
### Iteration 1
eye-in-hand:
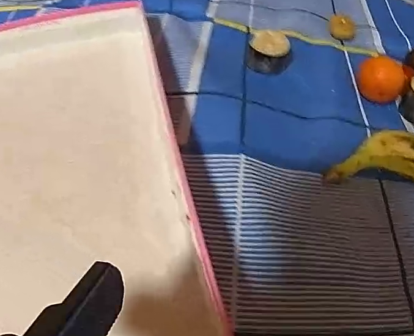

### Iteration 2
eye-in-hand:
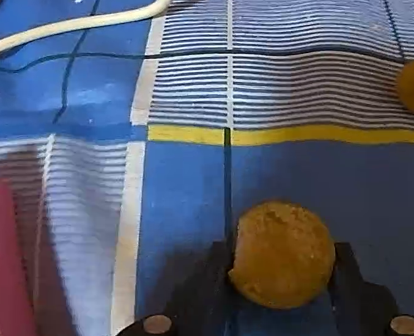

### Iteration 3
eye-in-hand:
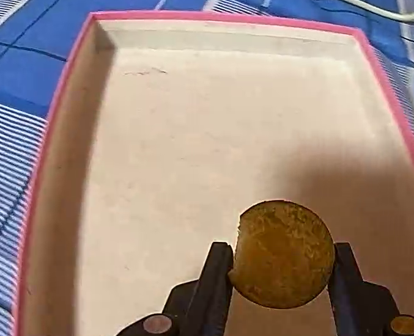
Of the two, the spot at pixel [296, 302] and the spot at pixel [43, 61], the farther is the spot at pixel [43, 61].
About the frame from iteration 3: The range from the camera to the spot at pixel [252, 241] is 10.2 centimetres.
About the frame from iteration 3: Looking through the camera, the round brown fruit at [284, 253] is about 9.8 centimetres away.
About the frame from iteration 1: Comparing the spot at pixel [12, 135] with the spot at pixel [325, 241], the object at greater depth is the spot at pixel [12, 135].
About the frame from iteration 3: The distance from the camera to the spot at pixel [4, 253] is 16.2 centimetres.
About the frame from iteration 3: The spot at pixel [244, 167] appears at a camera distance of 19.7 centimetres.
